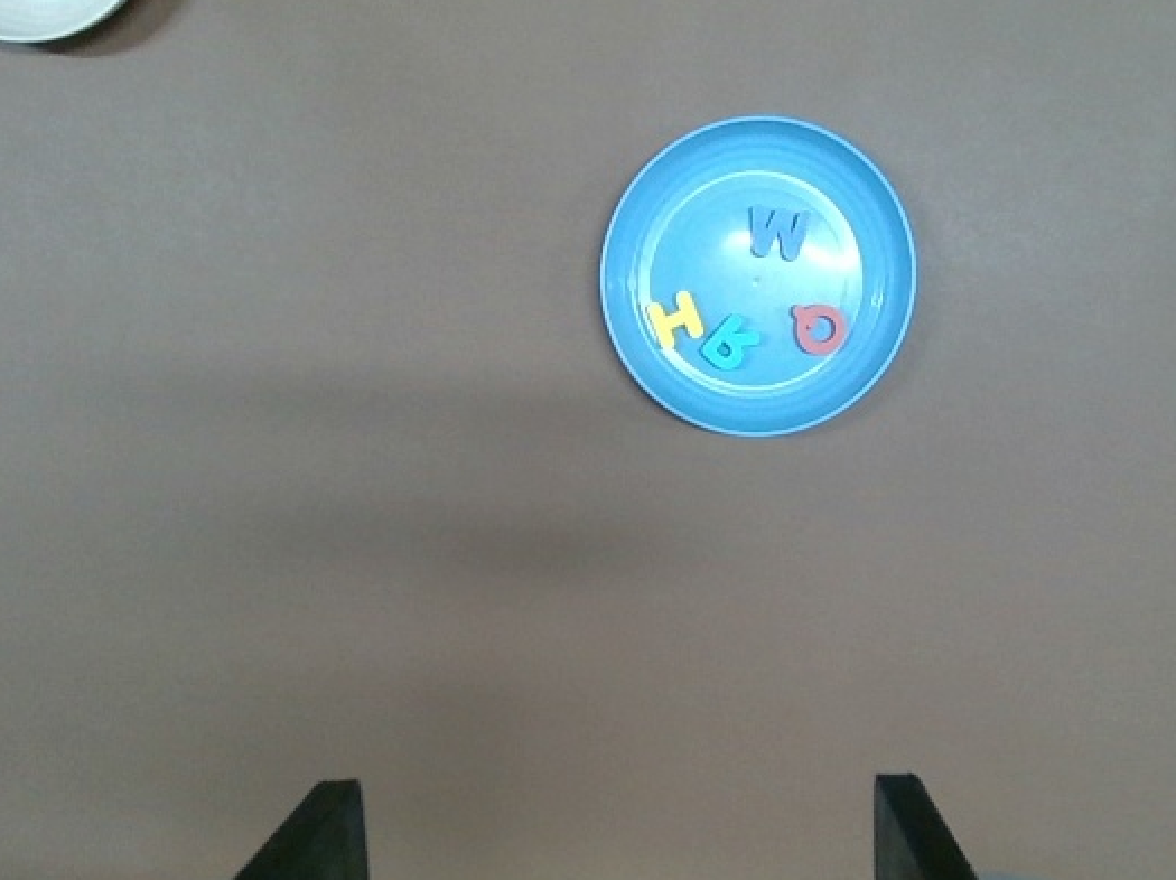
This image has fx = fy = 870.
1. What's the depth to the blue plate?
Maybe 0.562 metres.
2. For a 0.12 metres opening, is the blue plate narrow enough? Reply YES or NO.
NO
